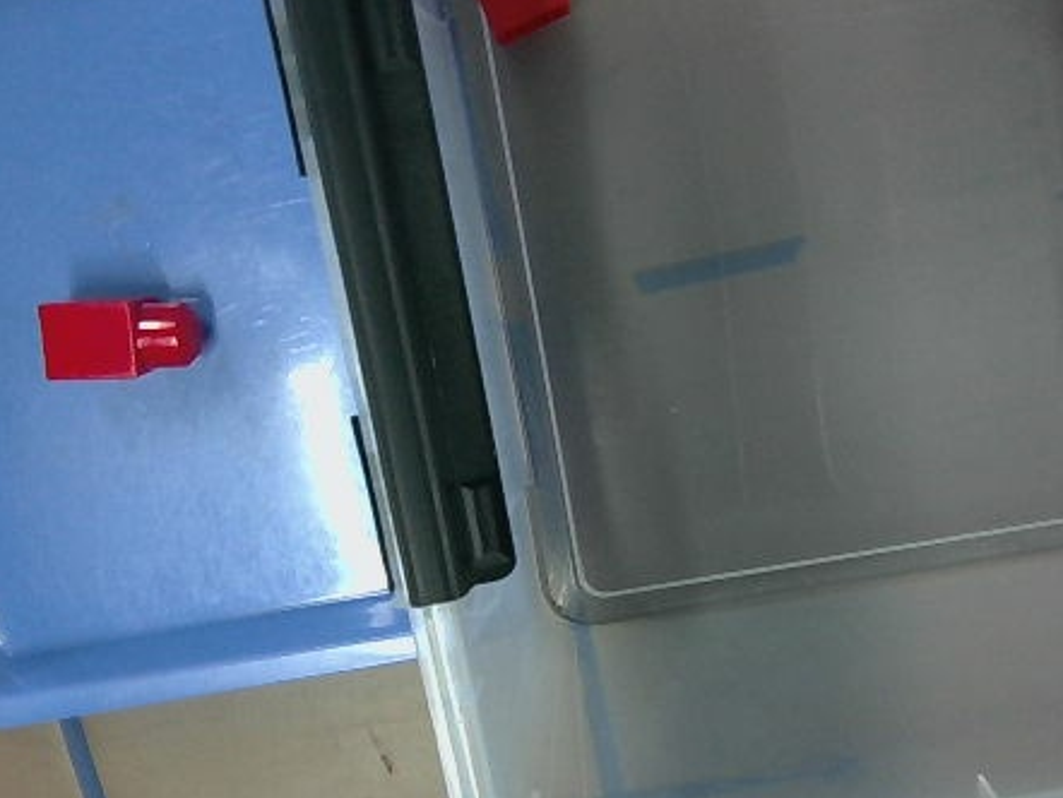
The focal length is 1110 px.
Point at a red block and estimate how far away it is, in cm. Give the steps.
Position in the image: (92, 340)
Endpoints: (120, 301), (120, 378)
Size in pixels = 378 - 301 = 77 px
Actual size ≈ 3.1 cm
Depth = focal length · actual size / size in pixels = 1110 · 3.1 / 77 = 44.7 cm
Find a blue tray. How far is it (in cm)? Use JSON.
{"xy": [44, 118], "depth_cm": 45.6}
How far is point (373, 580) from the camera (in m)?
0.499
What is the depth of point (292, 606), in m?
0.501
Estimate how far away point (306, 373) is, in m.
0.479
